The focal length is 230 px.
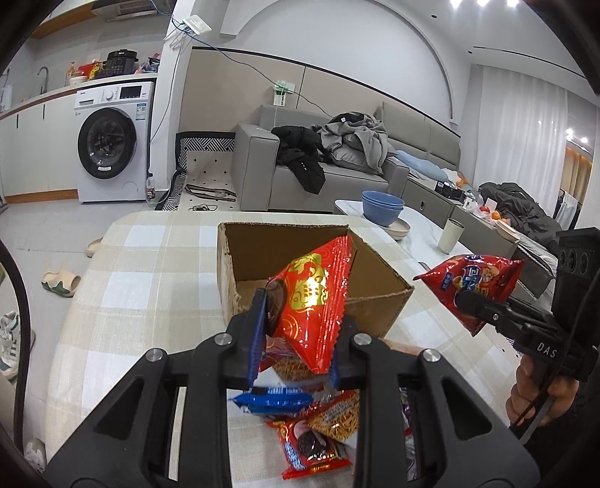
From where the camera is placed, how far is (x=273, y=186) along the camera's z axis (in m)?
1.68

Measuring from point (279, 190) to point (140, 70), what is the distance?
1.81 meters

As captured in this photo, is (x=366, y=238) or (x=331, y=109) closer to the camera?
(x=366, y=238)

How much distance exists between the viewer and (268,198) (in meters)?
1.72

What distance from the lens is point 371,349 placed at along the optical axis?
67 millimetres

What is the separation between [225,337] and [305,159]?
169.7 cm

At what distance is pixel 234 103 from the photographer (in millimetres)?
1920

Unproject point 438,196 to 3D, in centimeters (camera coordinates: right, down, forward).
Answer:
(121.0, -34.9, 163.9)

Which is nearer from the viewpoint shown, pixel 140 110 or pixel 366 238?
pixel 366 238

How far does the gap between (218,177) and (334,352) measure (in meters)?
2.41

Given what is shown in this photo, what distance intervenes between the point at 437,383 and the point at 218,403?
61mm

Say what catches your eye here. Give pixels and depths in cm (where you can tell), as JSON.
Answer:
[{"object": "washing machine", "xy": [113, 142]}, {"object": "open cardboard box", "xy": [378, 304]}, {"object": "checked tablecloth", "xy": [150, 270]}, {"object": "cup", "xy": [451, 234], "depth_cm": 101.3}]

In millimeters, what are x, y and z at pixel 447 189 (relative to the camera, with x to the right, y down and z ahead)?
(1297, -409, 1608)

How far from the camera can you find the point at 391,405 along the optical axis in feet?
0.15

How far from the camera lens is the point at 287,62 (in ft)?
6.04

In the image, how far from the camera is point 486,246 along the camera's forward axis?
47.22 inches

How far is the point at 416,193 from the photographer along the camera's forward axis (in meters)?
1.90

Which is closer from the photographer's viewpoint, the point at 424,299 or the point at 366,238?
the point at 424,299
